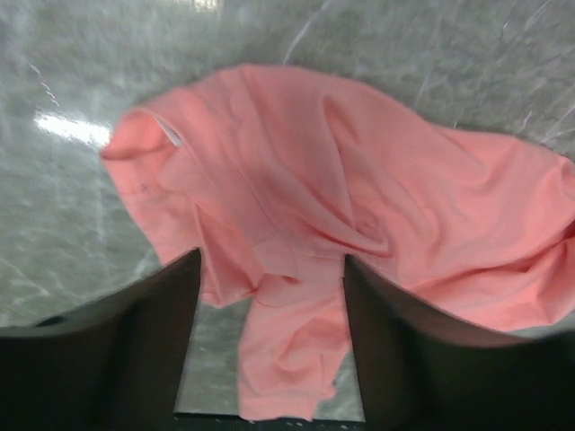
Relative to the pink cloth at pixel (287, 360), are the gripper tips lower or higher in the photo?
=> Higher
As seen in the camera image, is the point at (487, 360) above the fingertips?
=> No
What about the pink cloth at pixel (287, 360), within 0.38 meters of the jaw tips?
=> Yes
